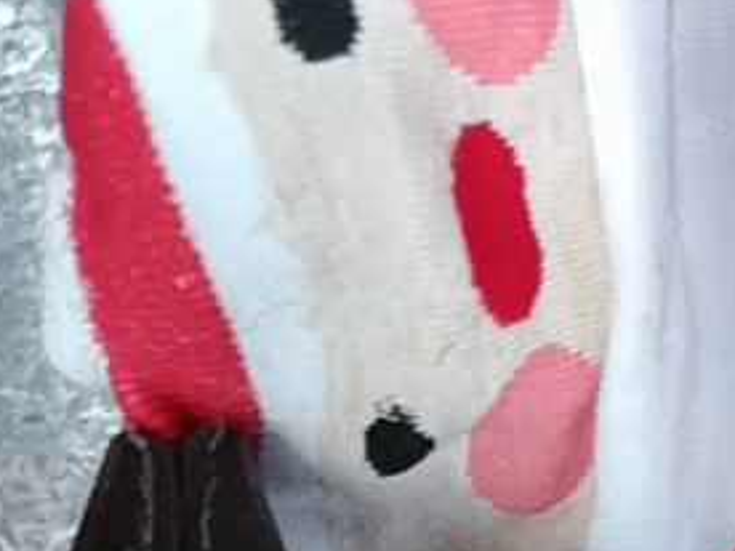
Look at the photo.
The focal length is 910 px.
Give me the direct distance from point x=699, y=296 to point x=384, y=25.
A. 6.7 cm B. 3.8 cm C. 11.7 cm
B. 3.8 cm
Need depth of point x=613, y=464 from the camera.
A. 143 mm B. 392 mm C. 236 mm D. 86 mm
D. 86 mm
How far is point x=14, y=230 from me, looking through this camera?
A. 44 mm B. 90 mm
B. 90 mm
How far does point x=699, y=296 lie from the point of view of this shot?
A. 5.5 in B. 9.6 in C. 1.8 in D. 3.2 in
D. 3.2 in
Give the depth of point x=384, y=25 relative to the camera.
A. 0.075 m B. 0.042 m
A. 0.075 m
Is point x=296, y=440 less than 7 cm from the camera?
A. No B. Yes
A. No
